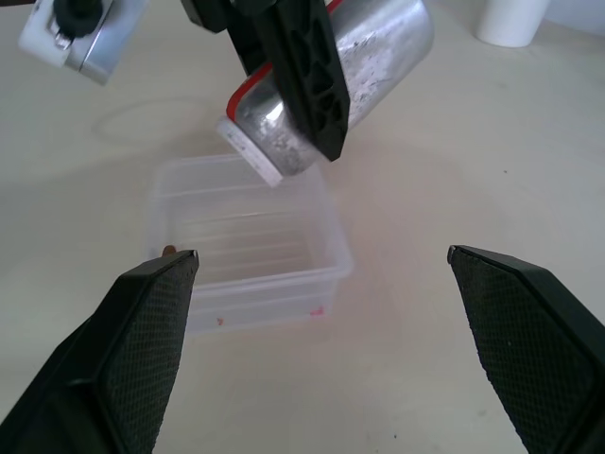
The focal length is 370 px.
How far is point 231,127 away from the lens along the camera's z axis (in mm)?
160

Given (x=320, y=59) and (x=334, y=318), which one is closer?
(x=320, y=59)

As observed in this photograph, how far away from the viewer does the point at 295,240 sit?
0.236 m

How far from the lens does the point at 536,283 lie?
7.1cm

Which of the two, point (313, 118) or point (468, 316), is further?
point (313, 118)

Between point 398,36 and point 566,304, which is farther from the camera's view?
point 398,36

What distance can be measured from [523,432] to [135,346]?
74 millimetres

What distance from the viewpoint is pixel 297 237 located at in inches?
9.36

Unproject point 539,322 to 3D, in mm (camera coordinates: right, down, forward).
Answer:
(44, 18, 67)

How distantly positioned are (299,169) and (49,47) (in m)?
0.102

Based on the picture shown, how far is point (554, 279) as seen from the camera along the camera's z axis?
7.3 centimetres

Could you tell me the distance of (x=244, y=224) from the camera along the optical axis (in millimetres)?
245

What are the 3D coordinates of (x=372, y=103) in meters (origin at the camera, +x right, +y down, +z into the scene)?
(0.035, -0.055, 0.168)

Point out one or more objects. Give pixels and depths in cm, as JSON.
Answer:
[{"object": "box", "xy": [246, 227], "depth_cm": 24.4}]

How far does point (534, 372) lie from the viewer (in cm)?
6.8

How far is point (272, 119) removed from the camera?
6.07 inches

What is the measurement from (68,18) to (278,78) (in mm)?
70
